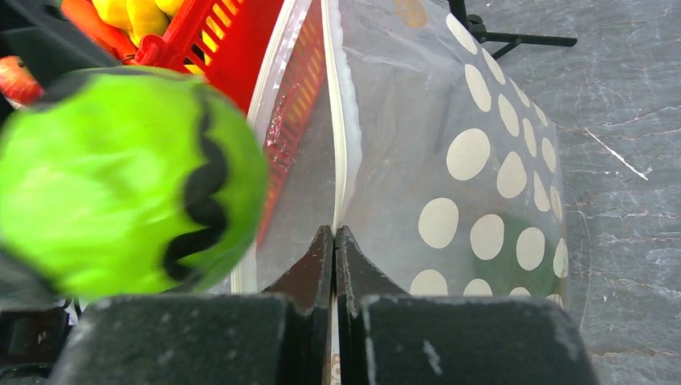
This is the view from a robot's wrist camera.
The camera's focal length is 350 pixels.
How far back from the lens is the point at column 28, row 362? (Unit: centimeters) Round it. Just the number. 37
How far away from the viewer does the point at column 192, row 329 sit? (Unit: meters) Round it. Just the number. 0.03
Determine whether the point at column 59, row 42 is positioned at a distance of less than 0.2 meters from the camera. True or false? true
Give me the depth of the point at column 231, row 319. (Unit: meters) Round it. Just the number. 0.03
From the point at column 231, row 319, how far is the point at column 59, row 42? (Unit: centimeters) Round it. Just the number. 16
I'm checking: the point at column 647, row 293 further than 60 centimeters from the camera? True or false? false
